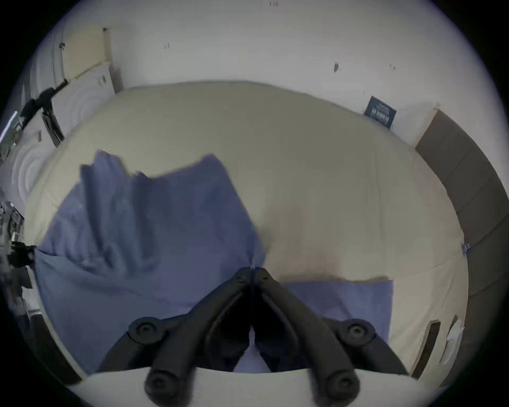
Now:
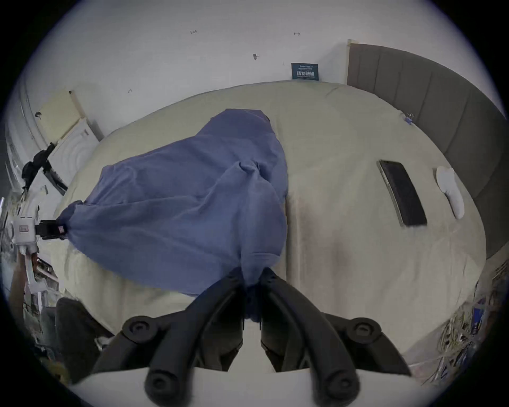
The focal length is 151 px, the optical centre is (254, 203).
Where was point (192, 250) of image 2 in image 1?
out of view
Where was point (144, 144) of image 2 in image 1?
[150, 143]
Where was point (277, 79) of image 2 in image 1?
[349, 106]
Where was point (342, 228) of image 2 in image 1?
out of view
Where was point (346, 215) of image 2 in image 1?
out of view
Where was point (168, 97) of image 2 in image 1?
[211, 71]
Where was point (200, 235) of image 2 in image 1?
out of view
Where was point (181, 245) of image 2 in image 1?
out of view
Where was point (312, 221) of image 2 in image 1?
out of view
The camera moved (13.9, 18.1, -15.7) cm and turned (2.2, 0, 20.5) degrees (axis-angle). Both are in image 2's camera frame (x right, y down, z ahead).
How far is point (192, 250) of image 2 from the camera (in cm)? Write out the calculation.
In image 1: out of view, so can't triangulate
Estimated depth ≈ 18.4 cm
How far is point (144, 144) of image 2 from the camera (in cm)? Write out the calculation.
In image 1: (150, 143)
Lens distortion: too large to triangulate
Estimated depth ≈ 41.8 cm
